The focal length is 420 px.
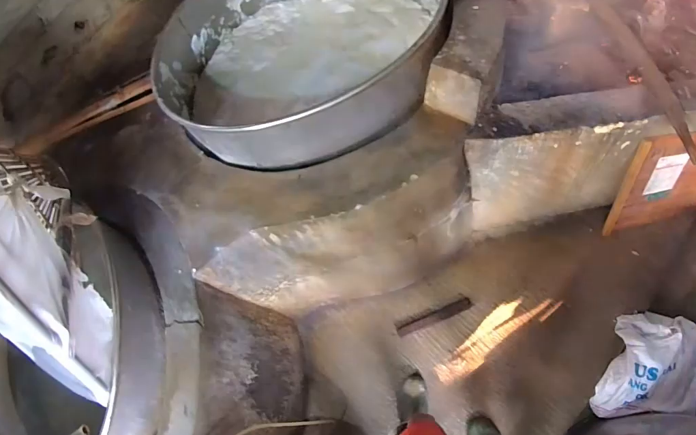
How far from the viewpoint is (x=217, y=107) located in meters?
1.353

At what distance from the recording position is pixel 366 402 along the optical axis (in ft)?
4.413

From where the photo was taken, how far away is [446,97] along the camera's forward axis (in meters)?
0.996

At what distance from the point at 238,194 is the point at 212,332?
36.1cm

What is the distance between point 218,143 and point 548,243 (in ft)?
3.924

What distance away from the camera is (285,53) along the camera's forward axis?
1368 millimetres

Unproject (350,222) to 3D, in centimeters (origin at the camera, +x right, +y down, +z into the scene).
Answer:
(0.7, 1.1, 101.6)

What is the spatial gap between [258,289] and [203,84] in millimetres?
767

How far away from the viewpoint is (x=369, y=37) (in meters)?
1.341

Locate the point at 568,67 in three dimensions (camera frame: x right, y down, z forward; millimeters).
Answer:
(708, -505, 1170)

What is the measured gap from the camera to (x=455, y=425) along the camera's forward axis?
1.279 metres

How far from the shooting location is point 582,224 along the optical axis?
1.422 metres

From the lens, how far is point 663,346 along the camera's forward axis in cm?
113.3

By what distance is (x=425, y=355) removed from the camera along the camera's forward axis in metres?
1.400

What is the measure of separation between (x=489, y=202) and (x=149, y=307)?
107.2 centimetres

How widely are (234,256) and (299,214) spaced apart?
0.710 feet

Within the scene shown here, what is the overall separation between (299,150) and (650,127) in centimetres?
97.0

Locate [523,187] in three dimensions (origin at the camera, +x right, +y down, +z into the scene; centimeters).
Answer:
(54.4, -9.4, 121.9)
